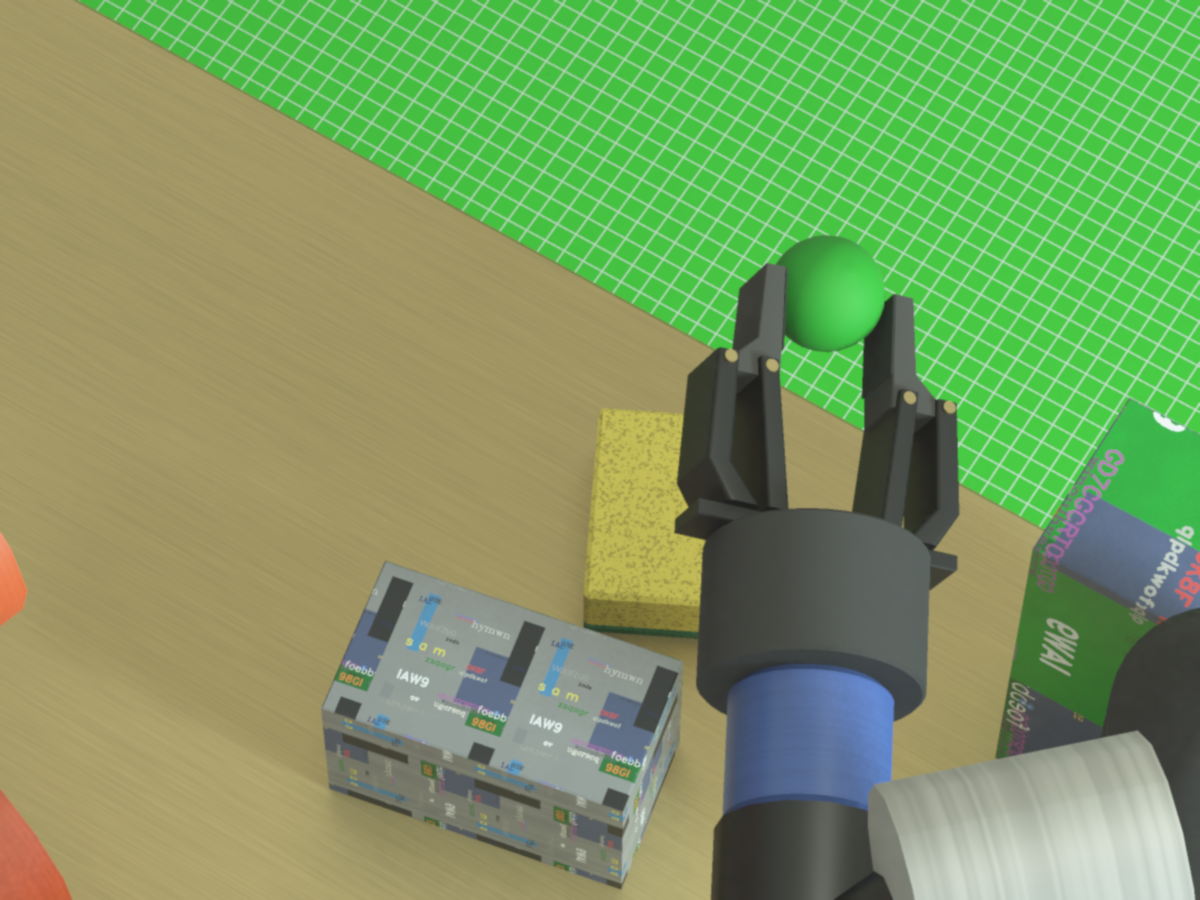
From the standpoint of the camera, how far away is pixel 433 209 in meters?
2.202

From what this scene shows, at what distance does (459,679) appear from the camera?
2.015 metres

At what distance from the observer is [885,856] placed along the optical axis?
1.596 m

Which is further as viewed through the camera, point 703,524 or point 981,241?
point 981,241

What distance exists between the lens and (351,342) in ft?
7.129

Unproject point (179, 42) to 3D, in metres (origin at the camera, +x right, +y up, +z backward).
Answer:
(-0.239, 0.232, -2.964)

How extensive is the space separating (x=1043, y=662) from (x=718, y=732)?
16.2 cm

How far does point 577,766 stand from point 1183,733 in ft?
0.936

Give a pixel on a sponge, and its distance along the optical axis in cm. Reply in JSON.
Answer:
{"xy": [638, 531], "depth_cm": 209.6}

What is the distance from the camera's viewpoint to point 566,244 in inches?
114.38

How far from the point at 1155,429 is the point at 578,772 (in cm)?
25.9

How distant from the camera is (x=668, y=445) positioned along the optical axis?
2.113 m

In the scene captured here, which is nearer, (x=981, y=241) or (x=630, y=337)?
(x=630, y=337)

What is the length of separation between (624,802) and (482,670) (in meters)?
0.078

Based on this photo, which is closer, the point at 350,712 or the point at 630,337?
the point at 350,712

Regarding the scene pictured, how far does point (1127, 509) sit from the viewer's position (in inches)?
75.77

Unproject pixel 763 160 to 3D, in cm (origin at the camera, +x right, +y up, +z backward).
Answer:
(9.2, 16.3, -293.1)

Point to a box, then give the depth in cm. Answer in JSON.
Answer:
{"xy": [502, 724], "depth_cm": 200.6}

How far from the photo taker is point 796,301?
175.4cm
